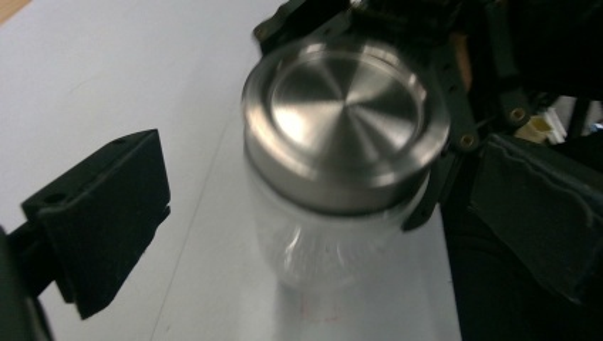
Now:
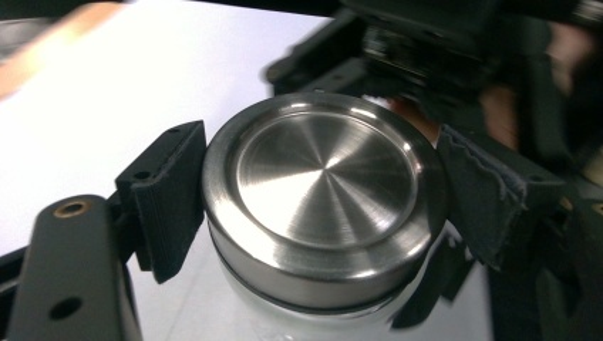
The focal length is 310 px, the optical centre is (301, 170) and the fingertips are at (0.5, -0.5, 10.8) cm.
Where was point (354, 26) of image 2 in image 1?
out of view
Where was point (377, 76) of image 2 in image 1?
[360, 26]
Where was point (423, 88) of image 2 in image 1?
[403, 33]
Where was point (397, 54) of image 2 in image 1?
[381, 4]
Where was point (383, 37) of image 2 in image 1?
out of view
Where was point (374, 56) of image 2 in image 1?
[361, 6]
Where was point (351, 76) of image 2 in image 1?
[339, 27]
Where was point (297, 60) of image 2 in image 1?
[284, 17]
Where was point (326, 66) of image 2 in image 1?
[311, 23]
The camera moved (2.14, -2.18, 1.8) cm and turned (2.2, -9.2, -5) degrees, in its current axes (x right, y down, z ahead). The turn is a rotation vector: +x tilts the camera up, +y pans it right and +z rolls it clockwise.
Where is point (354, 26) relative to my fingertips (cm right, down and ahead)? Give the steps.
In image 1: out of view, so can't triangulate
Depth by eye: about 12.7 cm
Right of the camera = (x - centre x) * depth / focal length = (354 - 301) * 12.7 / 310 = 2.2 cm
Down from the camera = (y - centre y) * depth / focal length = (26 - 170) * 12.7 / 310 = -5.9 cm
From the fingertips = (right, down, depth) - fingertips = (2.2, -5.9, 12.7) - (0.5, -0.5, 10.8) = (1.7, -5.4, 1.9) cm
Between the fingers? no
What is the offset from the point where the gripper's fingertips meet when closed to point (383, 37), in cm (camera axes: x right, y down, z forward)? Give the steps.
In image 1: out of view, so can't triangulate
Depth by eye: about 11.7 cm
Right of the camera = (x - centre x) * depth / focal length = (383 - 301) * 11.7 / 310 = 3.1 cm
Down from the camera = (y - centre y) * depth / focal length = (37 - 170) * 11.7 / 310 = -5.0 cm
From the fingertips = (right, down, depth) - fingertips = (3.1, -5.0, 11.7) - (0.5, -0.5, 10.8) = (2.6, -4.5, 0.9) cm
Between the fingers? no
